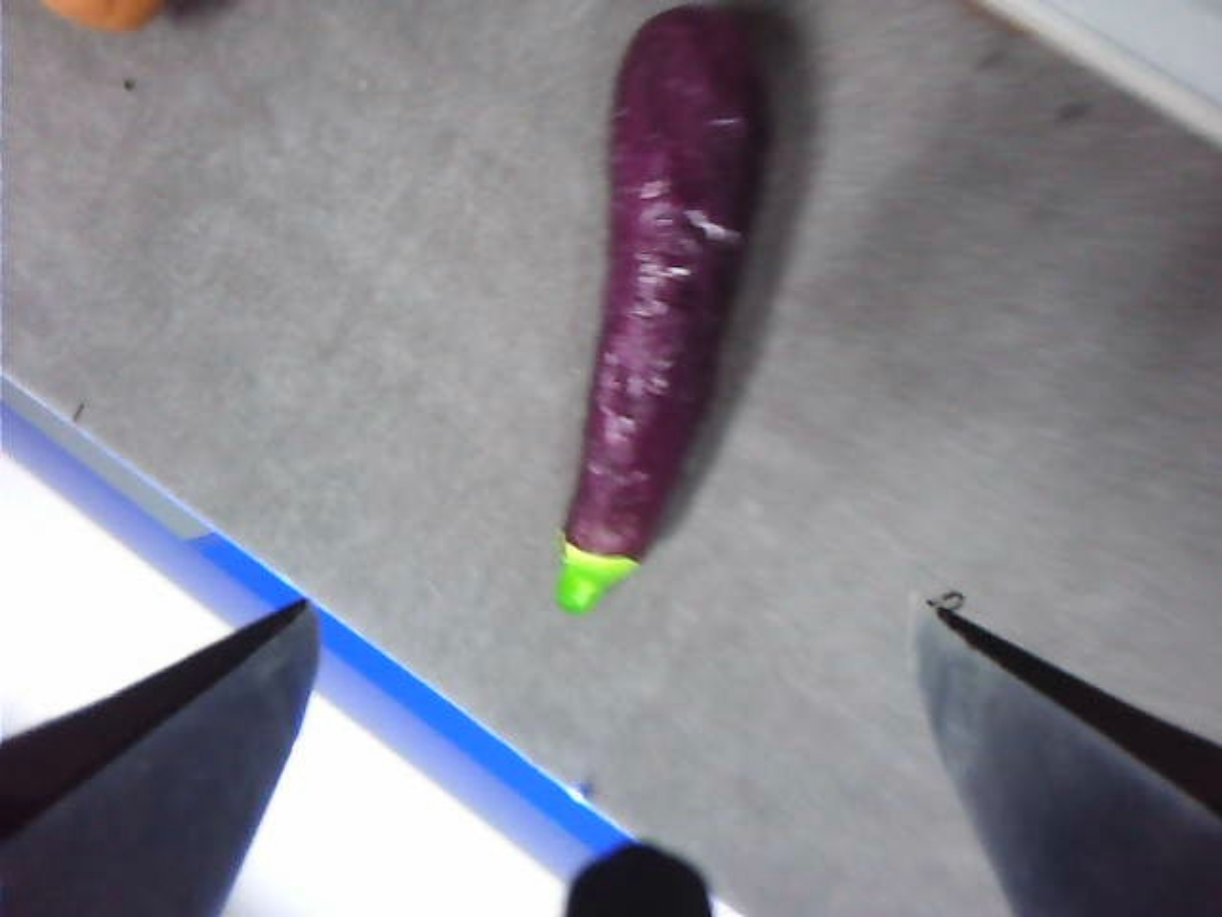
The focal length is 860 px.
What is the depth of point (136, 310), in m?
0.295
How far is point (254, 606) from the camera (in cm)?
31.2
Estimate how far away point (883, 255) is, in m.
0.240
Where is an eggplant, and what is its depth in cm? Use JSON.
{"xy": [690, 100], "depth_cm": 21.3}
